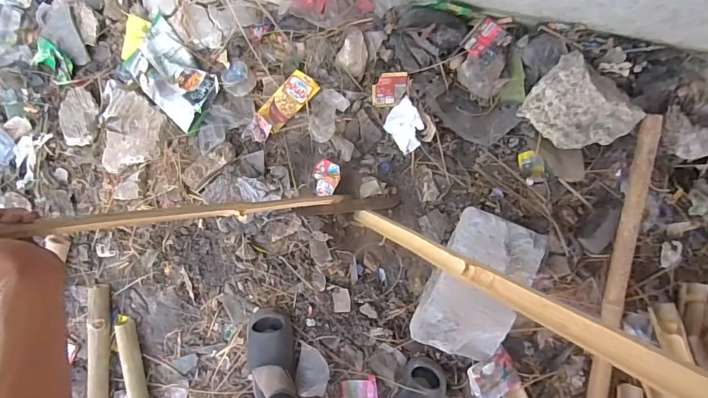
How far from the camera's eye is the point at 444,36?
3.430 ft

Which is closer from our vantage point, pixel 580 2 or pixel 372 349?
pixel 580 2

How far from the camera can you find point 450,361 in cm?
113.8

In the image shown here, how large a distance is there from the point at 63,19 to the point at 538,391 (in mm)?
1605

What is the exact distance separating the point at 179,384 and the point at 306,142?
0.757 metres

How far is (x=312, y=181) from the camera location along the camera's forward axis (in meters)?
1.112

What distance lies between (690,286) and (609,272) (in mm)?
181

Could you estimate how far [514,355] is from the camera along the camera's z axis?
3.621 feet

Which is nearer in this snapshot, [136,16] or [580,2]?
[580,2]

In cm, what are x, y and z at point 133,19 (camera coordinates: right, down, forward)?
(-59.0, -48.1, 108.5)

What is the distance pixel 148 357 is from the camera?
3.630 ft

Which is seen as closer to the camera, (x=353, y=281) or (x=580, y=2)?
(x=580, y=2)

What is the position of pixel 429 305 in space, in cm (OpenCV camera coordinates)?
(17.8, 25.7, 102.7)

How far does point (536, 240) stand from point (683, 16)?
1.719ft

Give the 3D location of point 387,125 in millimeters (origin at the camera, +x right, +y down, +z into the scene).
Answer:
(81, -190, 1109)

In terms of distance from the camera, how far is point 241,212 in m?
0.743

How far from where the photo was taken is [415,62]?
3.543ft

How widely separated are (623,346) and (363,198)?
0.685 metres

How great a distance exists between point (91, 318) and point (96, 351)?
9.3cm

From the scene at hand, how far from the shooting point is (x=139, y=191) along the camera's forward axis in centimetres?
109.3

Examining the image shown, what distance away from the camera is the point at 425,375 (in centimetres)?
109.4
